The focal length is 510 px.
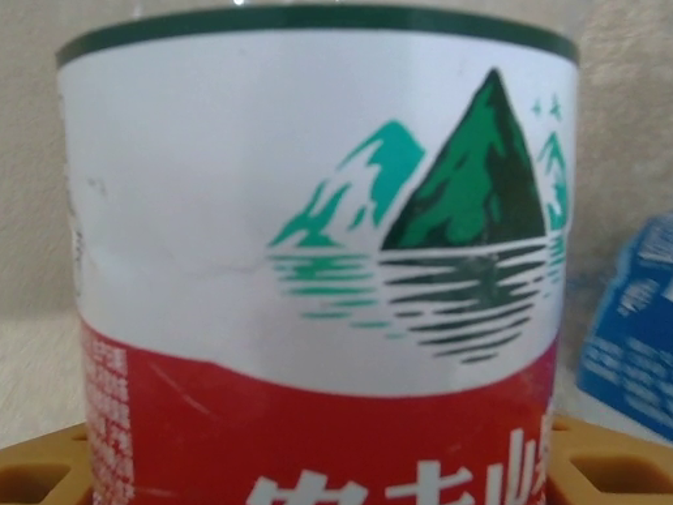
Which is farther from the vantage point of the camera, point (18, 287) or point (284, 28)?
point (18, 287)

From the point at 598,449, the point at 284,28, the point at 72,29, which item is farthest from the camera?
the point at 72,29

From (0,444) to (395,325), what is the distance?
0.119 metres

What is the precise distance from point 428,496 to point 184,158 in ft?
0.141

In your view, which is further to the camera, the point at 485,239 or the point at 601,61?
the point at 601,61

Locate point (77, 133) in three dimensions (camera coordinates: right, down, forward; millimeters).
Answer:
(-28, -13, 54)

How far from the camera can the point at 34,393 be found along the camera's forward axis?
0.393ft

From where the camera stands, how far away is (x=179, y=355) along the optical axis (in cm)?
5.1

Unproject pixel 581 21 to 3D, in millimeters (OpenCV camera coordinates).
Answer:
(62, -59, 130)

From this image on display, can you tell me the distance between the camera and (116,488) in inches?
2.22

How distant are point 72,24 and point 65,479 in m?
0.094

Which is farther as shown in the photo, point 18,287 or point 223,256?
point 18,287

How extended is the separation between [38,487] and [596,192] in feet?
0.461

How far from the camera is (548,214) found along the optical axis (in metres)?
0.059

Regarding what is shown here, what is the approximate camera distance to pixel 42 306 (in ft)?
0.384

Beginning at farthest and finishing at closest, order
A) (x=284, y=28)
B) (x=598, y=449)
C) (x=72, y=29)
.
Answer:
1. (x=72, y=29)
2. (x=598, y=449)
3. (x=284, y=28)

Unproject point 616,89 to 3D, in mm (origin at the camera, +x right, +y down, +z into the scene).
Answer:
(73, -43, 135)

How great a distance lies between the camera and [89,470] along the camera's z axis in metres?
0.067

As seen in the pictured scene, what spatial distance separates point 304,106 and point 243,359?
25 millimetres

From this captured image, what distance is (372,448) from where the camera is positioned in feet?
0.171

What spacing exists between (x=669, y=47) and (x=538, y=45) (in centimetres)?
10.9

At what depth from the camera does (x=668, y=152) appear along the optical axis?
14.1cm

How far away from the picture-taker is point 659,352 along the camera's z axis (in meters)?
0.105
